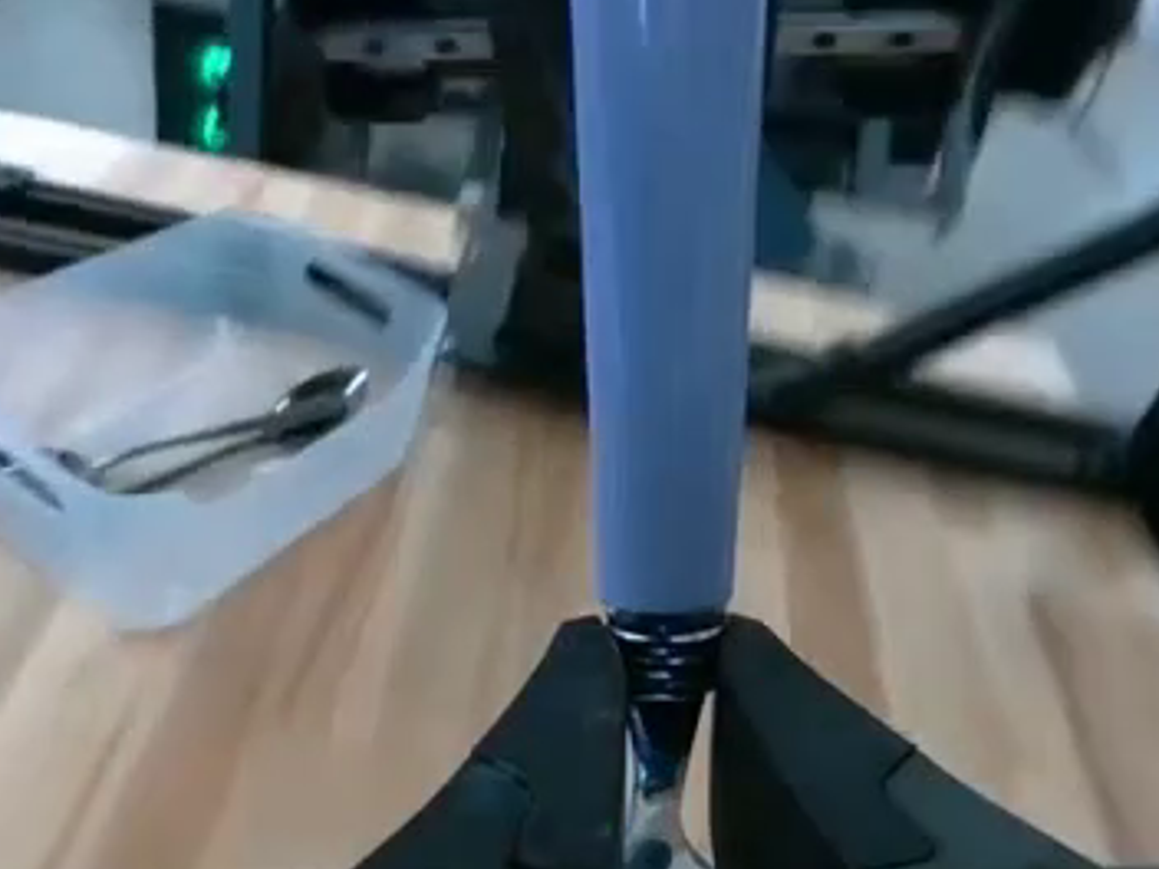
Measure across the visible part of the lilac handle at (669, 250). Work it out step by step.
True size: about 1.5 cm
Opposite edges: (584, 250), (752, 250)
Size in pixels = 752 - 584 = 168 px
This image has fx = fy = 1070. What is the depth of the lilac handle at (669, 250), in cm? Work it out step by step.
Distance from the camera = focal length * true size / size in pixels = 1070 * 1.5 / 168 = 9.6 cm
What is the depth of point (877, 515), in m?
0.582
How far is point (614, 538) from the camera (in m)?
0.102
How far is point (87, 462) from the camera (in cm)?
48.6
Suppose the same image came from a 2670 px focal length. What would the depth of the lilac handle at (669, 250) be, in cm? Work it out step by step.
Distance from the camera = focal length * true size / size in pixels = 2670 * 1.5 / 168 = 23.8 cm
